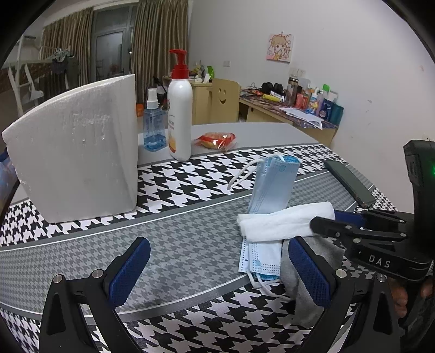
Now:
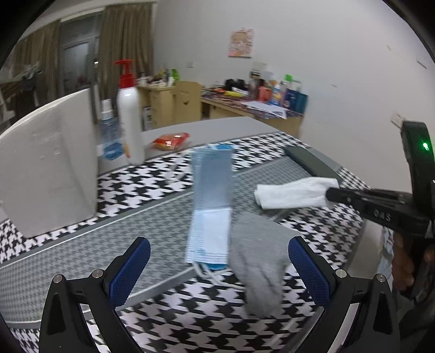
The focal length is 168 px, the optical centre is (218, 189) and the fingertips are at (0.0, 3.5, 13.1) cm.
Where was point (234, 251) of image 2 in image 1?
[285, 263]
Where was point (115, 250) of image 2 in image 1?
[158, 251]
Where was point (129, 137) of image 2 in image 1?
[177, 131]
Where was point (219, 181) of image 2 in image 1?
[281, 193]
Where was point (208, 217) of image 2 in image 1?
[264, 227]
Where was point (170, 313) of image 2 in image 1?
[215, 321]
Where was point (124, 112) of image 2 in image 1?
[175, 104]
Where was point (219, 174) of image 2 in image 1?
[283, 186]
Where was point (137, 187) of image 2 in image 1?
[182, 184]
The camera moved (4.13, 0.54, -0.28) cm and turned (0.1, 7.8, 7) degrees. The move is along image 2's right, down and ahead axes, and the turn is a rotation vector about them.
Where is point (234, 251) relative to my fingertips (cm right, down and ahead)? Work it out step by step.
Match in image 1: (285, 263)
Lens distortion: too large to triangulate
Depth by eye ~ 15.7 cm
Right of the camera ~ 1.6 cm
Down from the camera ~ 6.2 cm
From the fingertips = (right, down, depth) - fingertips = (1.6, 6.2, 15.7) - (0.0, 3.5, 13.1) = (1.6, 2.7, 2.6) cm
Between the fingers? no
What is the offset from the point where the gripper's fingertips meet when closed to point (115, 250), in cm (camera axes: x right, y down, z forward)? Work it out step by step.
Match in image 1: (158, 251)
Lens distortion: too large to triangulate
Depth by eye ~ 15.8 cm
Right of the camera ~ -12.0 cm
Down from the camera ~ 7.2 cm
From the fingertips = (right, down, depth) - fingertips = (-12.0, 7.2, 15.8) - (0.0, 3.5, 13.1) = (-12.0, 3.7, 2.7) cm
Between the fingers? no
